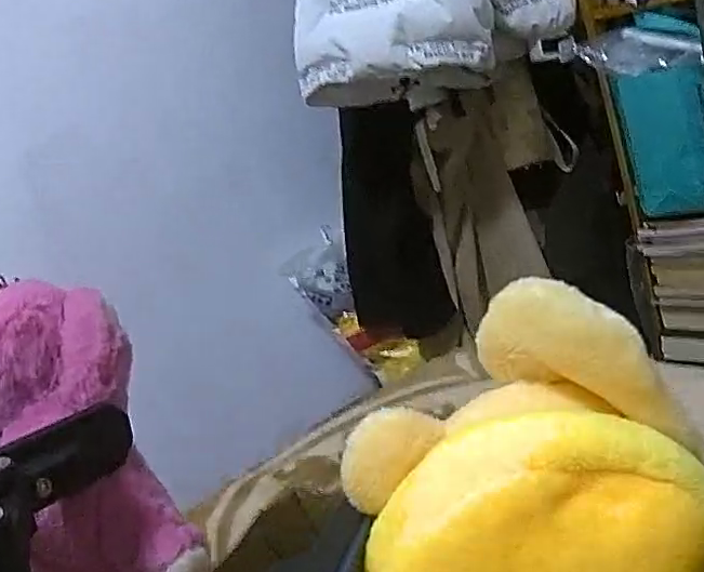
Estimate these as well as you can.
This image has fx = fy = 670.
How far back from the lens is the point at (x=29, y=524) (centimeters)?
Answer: 13.8 centimeters
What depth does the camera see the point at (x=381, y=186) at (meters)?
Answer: 1.180 meters
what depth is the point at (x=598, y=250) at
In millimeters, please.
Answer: 1193 millimeters
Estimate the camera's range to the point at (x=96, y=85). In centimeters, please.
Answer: 118.7 centimeters
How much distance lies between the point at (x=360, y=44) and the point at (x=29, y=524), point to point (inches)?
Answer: 33.9 inches
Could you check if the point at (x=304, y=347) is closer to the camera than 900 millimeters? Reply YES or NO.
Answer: NO
